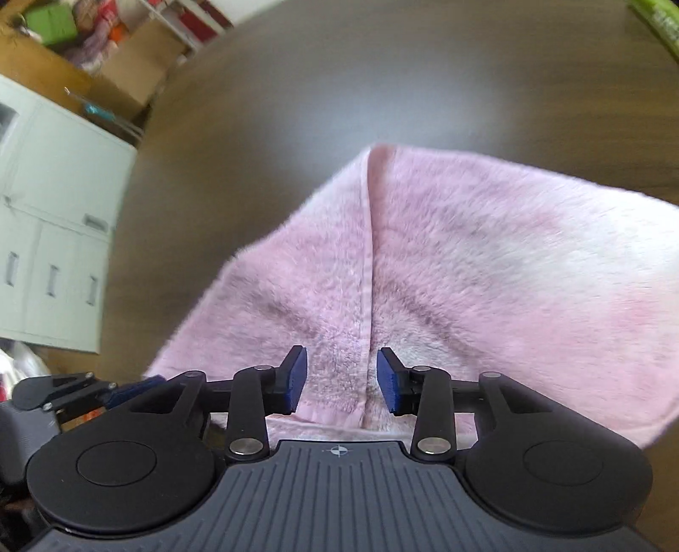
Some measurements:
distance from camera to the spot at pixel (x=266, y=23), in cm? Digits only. 35.4
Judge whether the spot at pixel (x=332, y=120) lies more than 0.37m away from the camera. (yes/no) No.
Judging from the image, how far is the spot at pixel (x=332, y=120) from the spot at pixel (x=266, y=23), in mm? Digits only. 299
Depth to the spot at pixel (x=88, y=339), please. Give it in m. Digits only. 0.834
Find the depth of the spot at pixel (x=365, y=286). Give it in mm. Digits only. 193
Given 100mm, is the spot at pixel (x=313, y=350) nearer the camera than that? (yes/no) No.
